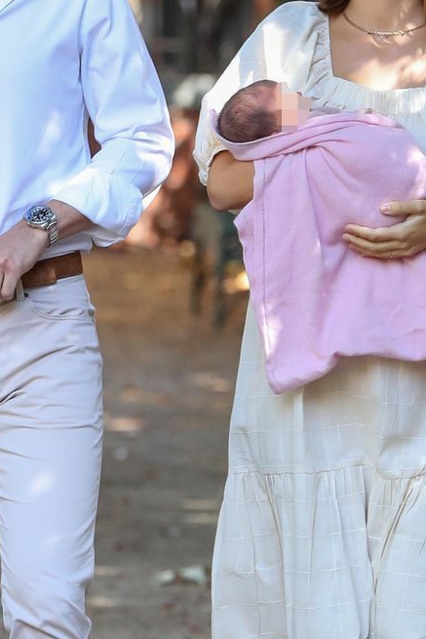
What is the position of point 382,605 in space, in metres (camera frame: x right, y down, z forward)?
(0.30, 0.50, 7.18)

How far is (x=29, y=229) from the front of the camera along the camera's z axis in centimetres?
719

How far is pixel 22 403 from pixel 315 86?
0.81 meters

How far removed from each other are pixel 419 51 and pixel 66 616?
4.06 feet

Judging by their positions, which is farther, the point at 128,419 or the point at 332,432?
the point at 128,419

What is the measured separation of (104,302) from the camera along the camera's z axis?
29.0m

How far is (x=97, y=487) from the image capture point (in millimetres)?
7404

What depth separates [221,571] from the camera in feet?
24.6

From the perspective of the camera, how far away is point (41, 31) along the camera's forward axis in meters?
7.41

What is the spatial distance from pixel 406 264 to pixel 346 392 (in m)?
0.26

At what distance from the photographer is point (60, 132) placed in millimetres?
7511

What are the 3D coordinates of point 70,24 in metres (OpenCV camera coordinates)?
(-0.26, -0.54, 7.48)

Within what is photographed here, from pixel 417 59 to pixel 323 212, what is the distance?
0.40 meters

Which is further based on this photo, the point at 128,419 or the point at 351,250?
the point at 128,419

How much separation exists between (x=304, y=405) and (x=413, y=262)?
1.06ft

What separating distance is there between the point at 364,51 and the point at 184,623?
230 inches

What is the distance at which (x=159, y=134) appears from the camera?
7641 millimetres

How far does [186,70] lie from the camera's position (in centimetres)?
3616

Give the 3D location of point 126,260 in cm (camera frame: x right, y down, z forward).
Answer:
(-74, -50, 3475)

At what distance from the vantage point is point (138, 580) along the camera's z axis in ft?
47.3
